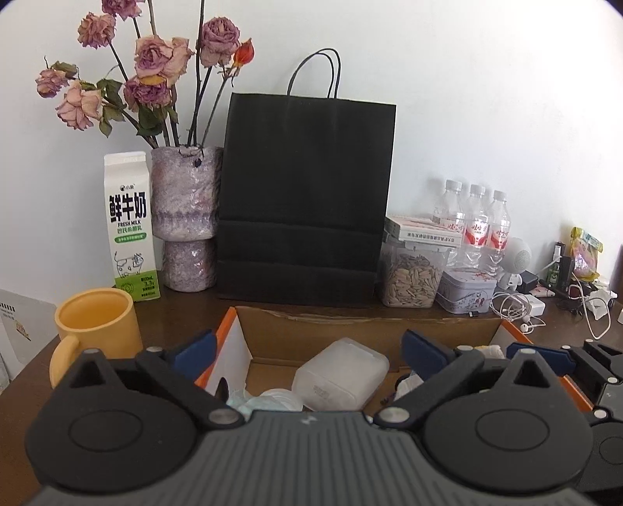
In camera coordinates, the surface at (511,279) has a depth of 548 millimetres.
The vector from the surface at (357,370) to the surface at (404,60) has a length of 550 millimetres.
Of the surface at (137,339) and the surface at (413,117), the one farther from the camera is the surface at (413,117).
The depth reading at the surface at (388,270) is 469 millimetres.
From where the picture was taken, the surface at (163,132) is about 369 millimetres away.
